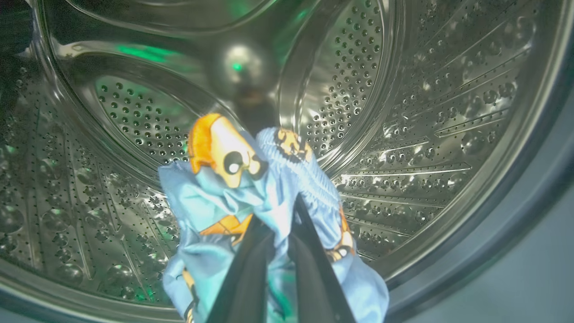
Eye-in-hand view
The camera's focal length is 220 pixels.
more distant of the spot at [93, 58] / the spot at [321, 156]: The spot at [321, 156]
the spot at [458, 58] or the spot at [430, 102] farther away: The spot at [430, 102]
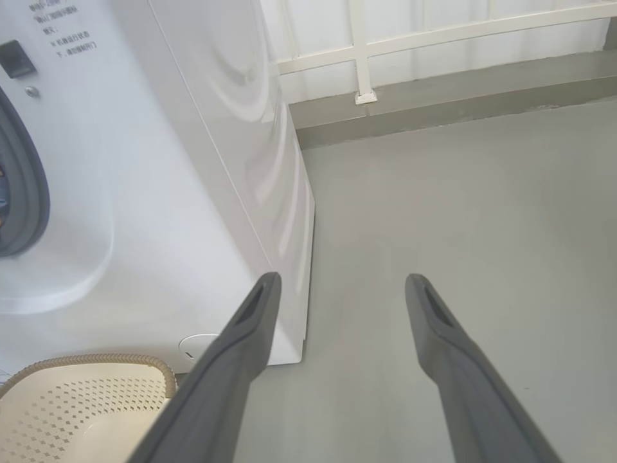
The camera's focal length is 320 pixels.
more distant of the spot at [614, 415] / the spot at [305, 328]: The spot at [305, 328]
the spot at [328, 80] or the spot at [143, 23] farther away: The spot at [328, 80]
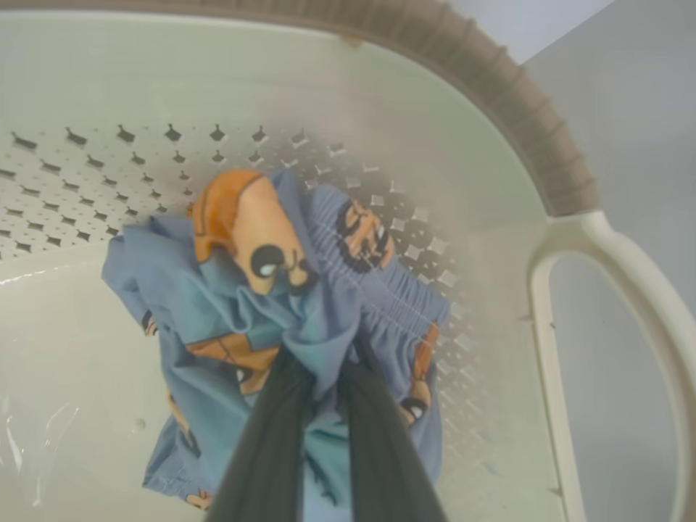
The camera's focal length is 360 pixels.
more distant of the spot at [93, 444] / the spot at [623, 212]: The spot at [623, 212]
the spot at [578, 338] or the spot at [109, 452] farther away: The spot at [578, 338]
